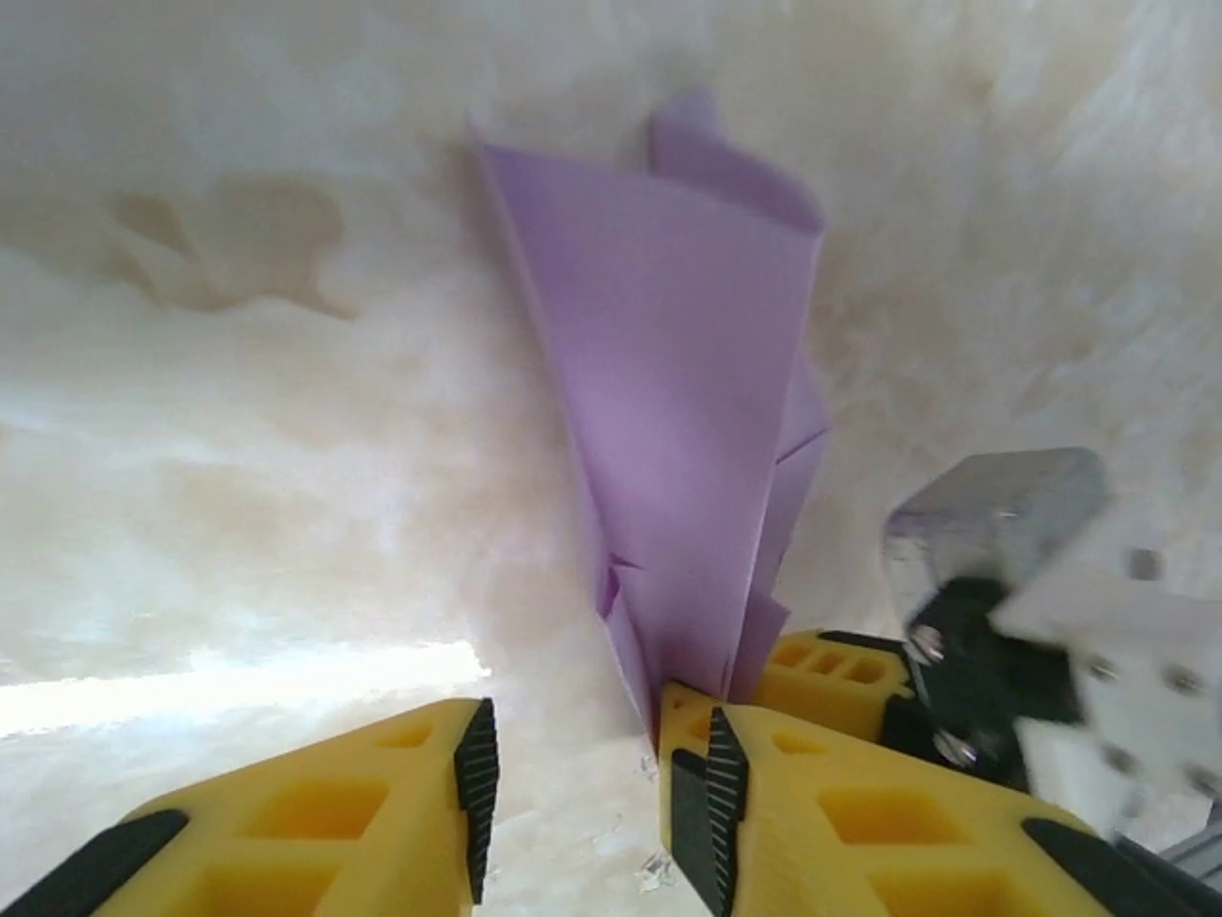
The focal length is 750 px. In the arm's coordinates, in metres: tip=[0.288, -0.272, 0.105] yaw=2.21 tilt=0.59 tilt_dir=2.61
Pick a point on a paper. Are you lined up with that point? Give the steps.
Paper: pixel (669, 276)
Where the gripper would land: (389, 533)
Error right in the image ≈ 0.057 m
Error up in the image ≈ 0.057 m
Image right, in the arm's axes = (cos(yaw), sin(yaw)) = (cos(2.21), sin(2.21)) = (-0.597, 0.803)
Image up, in the arm's axes = (-sin(yaw), cos(yaw)) = (-0.803, -0.597)
Move = error right × image right + error up × image up = 0.057 × (-0.597, 0.803) + 0.057 × (-0.803, -0.597) = (-0.080, 0.012) m
Goal = tip + move = (0.288, -0.272) + (-0.080, 0.012) = (0.208, -0.260) m
Length of the move = √((-0.080)² + 0.012²) = 0.081 m
Lined up (within 0.02 m)? 0.081 ≥ 0.02, so no
